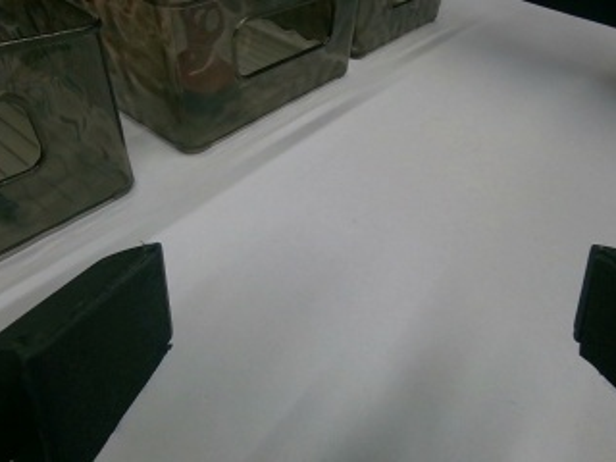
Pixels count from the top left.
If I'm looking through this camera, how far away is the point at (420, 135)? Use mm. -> about 264 millimeters
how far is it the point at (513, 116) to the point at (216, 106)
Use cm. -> about 21 centimeters
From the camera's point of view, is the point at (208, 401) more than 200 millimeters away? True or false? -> false
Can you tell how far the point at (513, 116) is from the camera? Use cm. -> about 29 centimeters
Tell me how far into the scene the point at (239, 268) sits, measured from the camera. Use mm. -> about 182 millimeters
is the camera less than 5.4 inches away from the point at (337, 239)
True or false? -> false
